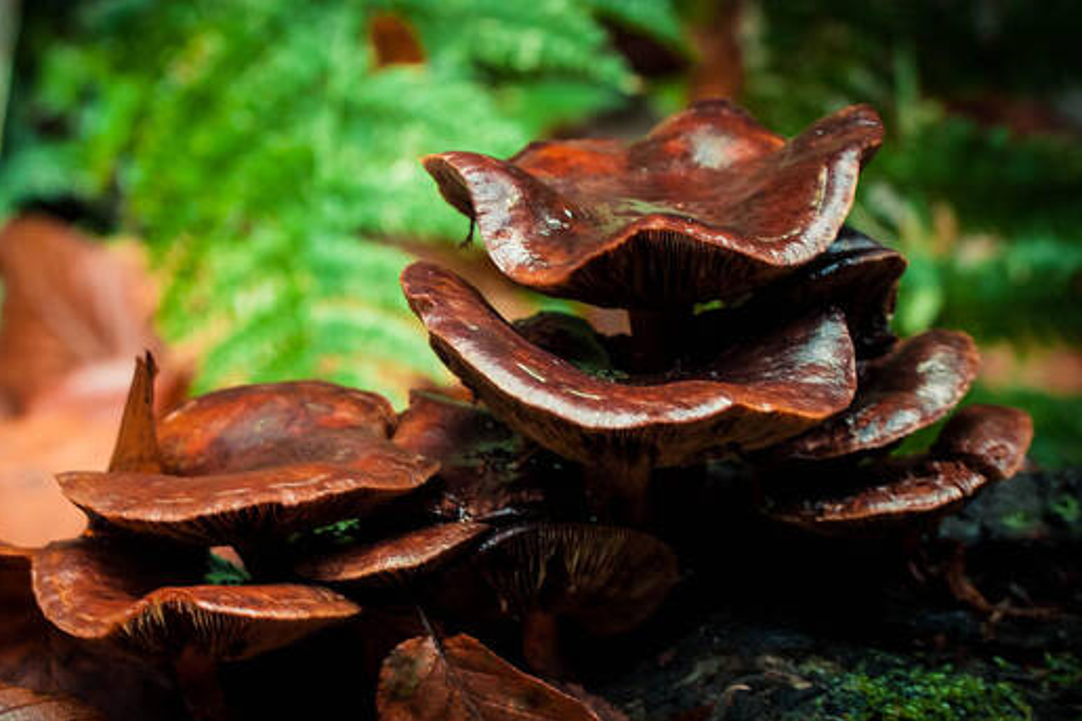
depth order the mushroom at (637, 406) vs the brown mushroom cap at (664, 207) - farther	The brown mushroom cap.
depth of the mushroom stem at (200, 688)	20.6 cm.
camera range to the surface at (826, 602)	23.5 cm.
